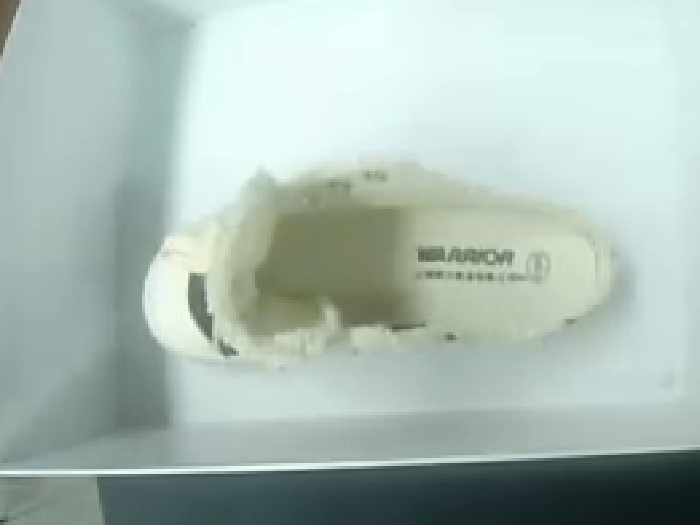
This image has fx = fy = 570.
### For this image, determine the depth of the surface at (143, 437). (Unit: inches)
12.6in

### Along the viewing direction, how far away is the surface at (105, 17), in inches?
13.7in

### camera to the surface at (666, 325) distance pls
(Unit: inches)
11.7in

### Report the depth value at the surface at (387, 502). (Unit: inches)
12.8in

